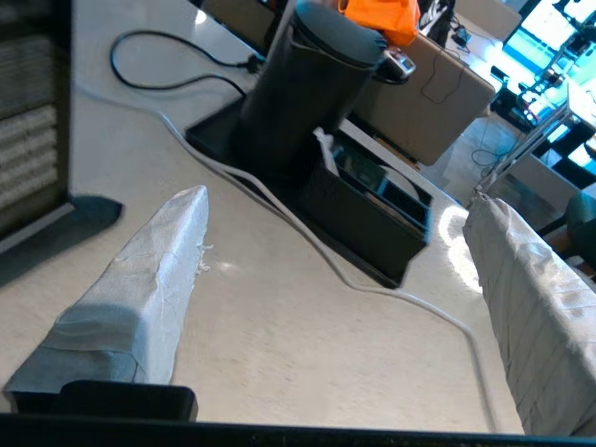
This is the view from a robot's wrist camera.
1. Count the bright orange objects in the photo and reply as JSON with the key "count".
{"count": 1}
2. Along the viewing direction, how far away is the black tray seen at (x=357, y=238) (millimetres)?
Approximately 508 millimeters.
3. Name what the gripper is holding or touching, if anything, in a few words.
Nothing
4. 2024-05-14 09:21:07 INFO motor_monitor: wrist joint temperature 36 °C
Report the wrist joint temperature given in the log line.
36 °C
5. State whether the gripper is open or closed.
Open
